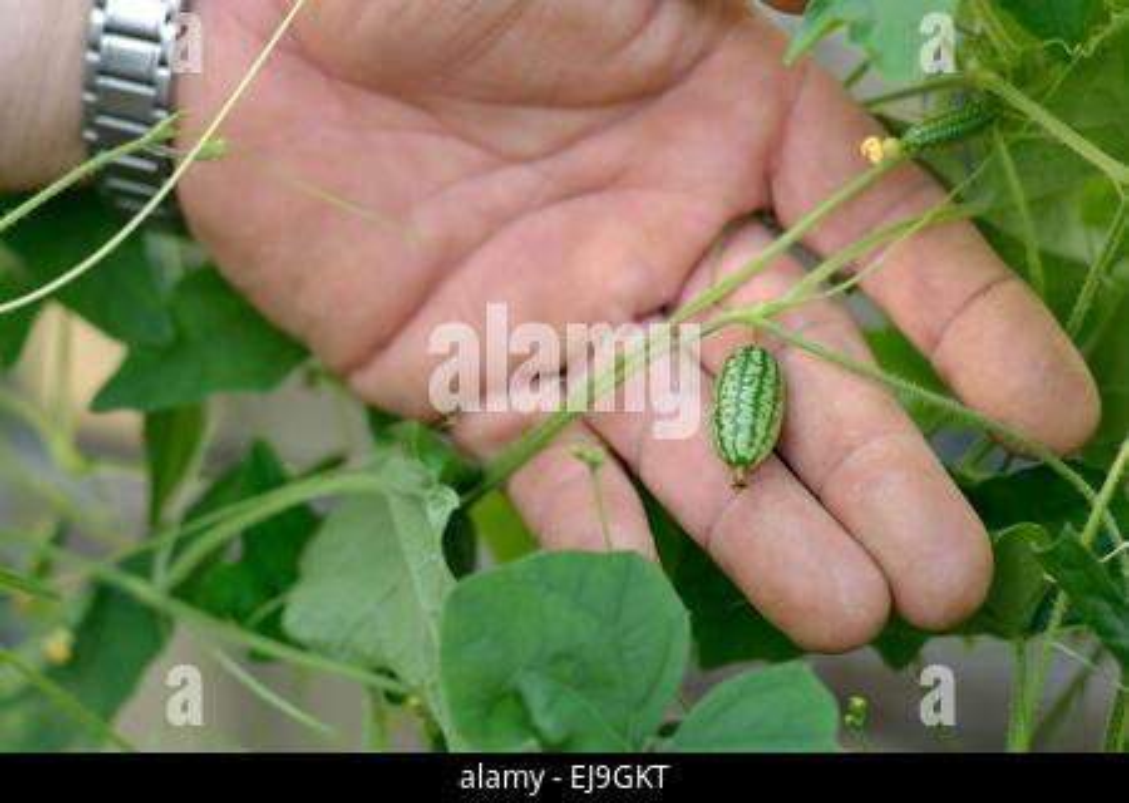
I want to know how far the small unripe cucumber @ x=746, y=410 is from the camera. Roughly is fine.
33 cm.

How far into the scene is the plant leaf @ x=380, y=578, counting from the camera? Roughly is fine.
37 cm.

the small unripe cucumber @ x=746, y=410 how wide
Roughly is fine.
1 cm.

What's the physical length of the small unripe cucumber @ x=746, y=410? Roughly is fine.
2 cm.

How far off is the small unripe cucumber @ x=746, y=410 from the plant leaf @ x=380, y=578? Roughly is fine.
8 cm.

